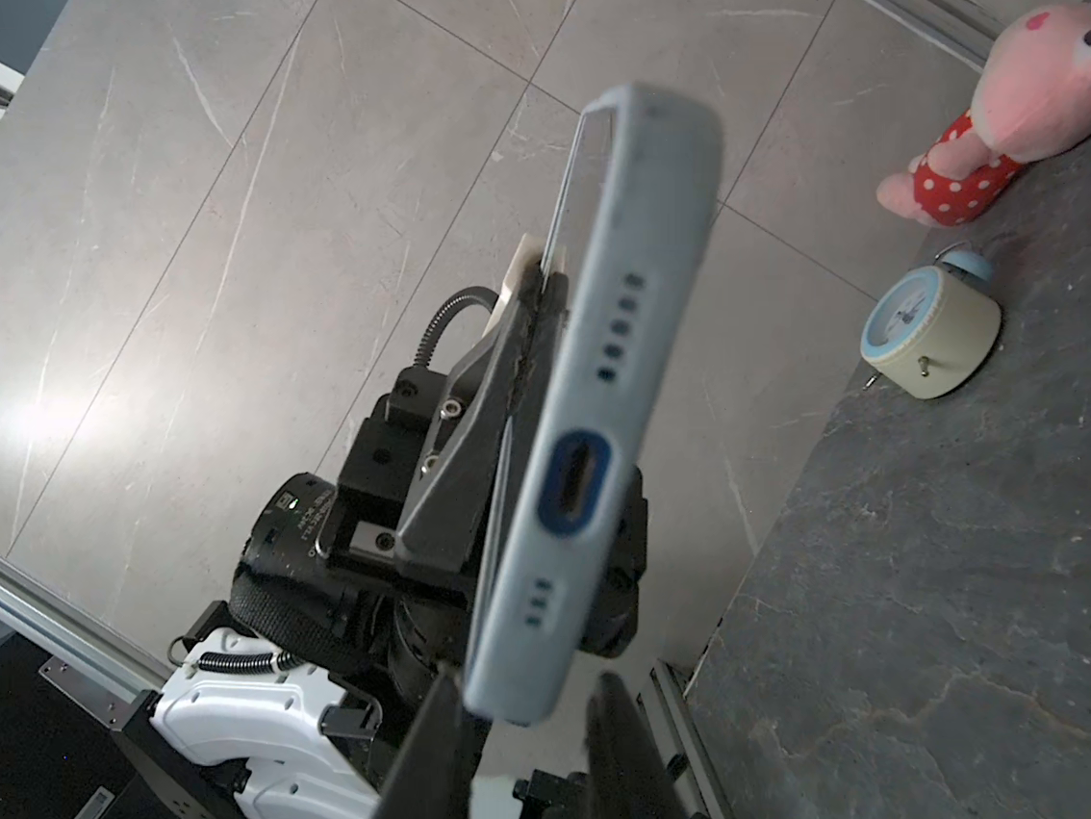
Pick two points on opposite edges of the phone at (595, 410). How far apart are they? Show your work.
Actual span ≈ 6.8 cm
Edges: (528, 723), (665, 91)
Apparent span = √((665 − 528)² + (723 − 91)²) = 647 px
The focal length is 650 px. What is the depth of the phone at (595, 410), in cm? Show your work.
Depth = focal length × actual span ÷ apparent span = 650 × 6.8 ÷ 647 = 6.8 cm
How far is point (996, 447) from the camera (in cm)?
40.5
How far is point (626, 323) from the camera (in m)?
0.065
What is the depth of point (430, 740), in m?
0.076
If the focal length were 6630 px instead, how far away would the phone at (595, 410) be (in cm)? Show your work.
Depth = focal length × actual span ÷ apparent span = 6630 × 6.8 ÷ 647 = 69.7 cm
